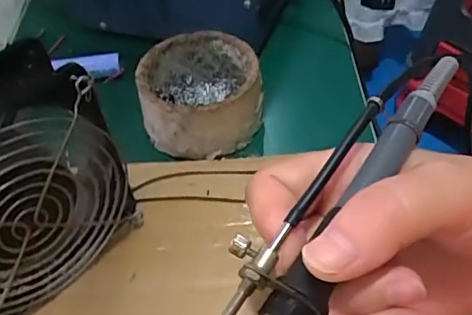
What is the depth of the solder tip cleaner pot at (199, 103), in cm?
37.4
